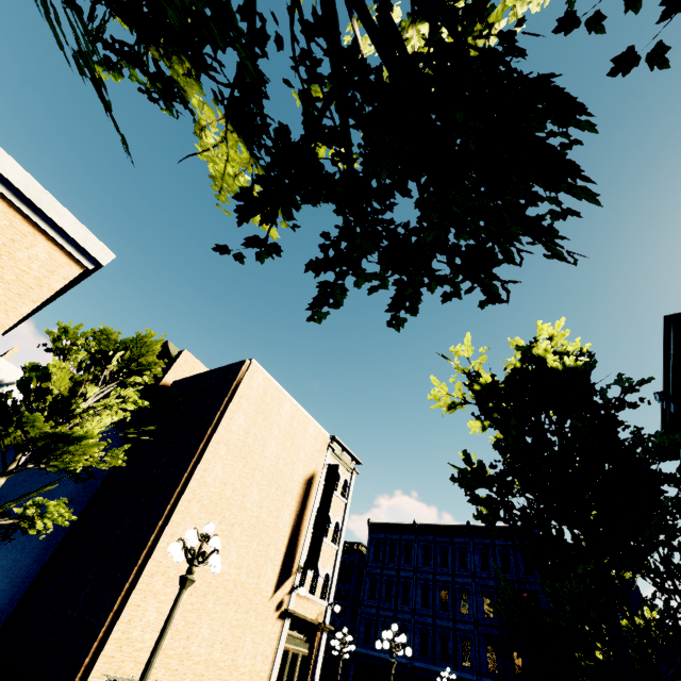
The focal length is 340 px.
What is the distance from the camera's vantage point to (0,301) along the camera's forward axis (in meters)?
9.21

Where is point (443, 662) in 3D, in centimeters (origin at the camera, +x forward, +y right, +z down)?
(2519, 760, 2381)

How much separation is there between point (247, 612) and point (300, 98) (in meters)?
17.0

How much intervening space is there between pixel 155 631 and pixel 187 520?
3.03 meters

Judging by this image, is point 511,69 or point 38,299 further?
point 38,299

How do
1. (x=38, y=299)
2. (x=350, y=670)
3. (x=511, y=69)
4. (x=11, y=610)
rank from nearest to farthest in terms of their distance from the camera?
(x=511, y=69) < (x=38, y=299) < (x=11, y=610) < (x=350, y=670)

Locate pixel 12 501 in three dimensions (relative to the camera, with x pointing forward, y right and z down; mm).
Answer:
(10594, -10213, 5015)

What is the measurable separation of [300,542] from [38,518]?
10.5m

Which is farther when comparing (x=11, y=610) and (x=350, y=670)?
(x=350, y=670)

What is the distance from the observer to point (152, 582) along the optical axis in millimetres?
10734

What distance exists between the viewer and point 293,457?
17469mm

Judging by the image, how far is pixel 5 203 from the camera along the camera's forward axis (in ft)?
32.2

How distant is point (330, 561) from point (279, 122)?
21.0m

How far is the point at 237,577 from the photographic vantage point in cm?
1325

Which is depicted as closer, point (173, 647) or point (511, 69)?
point (511, 69)

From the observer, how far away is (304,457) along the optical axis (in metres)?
18.2

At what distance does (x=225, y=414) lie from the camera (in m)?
14.6

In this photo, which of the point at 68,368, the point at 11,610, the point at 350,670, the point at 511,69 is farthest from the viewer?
the point at 350,670

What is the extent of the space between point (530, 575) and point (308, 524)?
67.0 ft

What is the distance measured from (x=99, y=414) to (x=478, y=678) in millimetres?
29594

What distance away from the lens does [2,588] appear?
12305 millimetres

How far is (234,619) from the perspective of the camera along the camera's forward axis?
1273 cm

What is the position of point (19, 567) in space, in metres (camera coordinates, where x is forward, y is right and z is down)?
(12.79, -12.05, 8.53)
